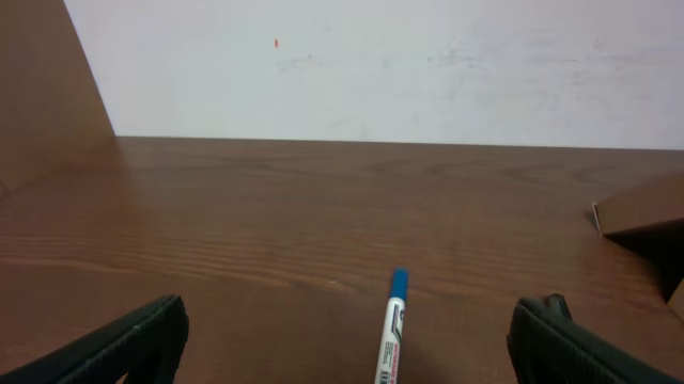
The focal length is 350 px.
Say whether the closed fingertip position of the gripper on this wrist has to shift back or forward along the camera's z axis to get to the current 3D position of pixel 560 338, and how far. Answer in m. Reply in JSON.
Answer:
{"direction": "back", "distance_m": 0.023}

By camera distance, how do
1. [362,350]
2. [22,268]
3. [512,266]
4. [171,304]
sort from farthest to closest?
1. [22,268]
2. [512,266]
3. [362,350]
4. [171,304]

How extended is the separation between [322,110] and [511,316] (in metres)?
0.455

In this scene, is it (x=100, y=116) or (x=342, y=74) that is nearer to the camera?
(x=342, y=74)

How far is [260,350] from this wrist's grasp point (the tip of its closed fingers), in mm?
215

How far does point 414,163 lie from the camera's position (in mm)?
557

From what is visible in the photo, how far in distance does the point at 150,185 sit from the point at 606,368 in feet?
1.927

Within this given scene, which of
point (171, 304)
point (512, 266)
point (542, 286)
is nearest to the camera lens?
point (171, 304)

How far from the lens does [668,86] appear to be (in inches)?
20.46

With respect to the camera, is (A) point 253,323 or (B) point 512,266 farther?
(B) point 512,266

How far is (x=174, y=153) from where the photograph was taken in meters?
0.638

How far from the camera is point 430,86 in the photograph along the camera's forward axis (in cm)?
57.4

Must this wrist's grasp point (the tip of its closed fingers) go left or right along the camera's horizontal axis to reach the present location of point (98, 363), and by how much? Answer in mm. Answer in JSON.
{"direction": "left", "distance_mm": 44}

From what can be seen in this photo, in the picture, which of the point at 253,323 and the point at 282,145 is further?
the point at 282,145

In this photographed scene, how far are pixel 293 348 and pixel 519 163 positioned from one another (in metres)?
0.445

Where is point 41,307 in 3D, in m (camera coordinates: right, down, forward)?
(-0.287, 0.109, 0.325)

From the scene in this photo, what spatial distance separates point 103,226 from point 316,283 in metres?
0.302

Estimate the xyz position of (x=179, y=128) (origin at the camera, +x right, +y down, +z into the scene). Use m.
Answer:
(-0.332, -0.129, 0.693)

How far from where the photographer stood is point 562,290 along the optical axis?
319 mm

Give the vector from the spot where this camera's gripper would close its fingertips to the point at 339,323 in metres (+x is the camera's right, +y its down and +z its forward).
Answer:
(-0.003, 0.078, 0.201)

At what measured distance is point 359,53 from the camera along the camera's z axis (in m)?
0.564

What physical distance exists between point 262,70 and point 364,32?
7.48 inches

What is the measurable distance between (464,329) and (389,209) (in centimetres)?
18.9

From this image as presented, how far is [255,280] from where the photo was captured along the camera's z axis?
0.348 m

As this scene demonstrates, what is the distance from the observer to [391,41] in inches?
21.49

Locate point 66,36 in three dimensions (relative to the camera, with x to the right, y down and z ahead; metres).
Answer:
(-0.487, -0.274, 0.602)

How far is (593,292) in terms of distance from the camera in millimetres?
315
